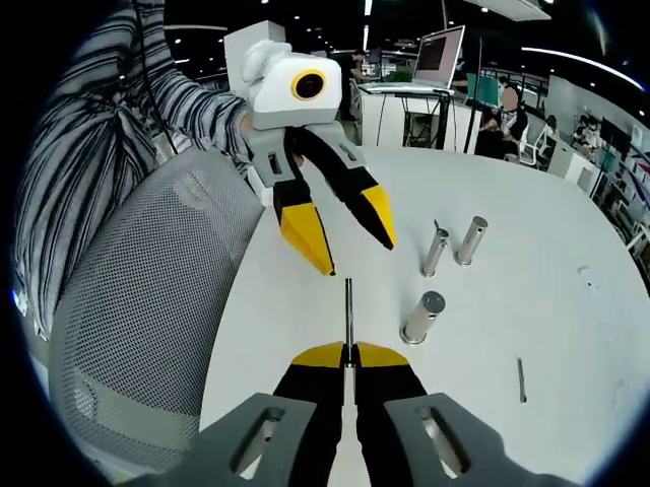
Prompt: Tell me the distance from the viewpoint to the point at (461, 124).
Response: 153.7 centimetres

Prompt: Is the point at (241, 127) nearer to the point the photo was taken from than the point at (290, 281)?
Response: Yes

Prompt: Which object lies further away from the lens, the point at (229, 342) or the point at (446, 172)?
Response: The point at (446, 172)

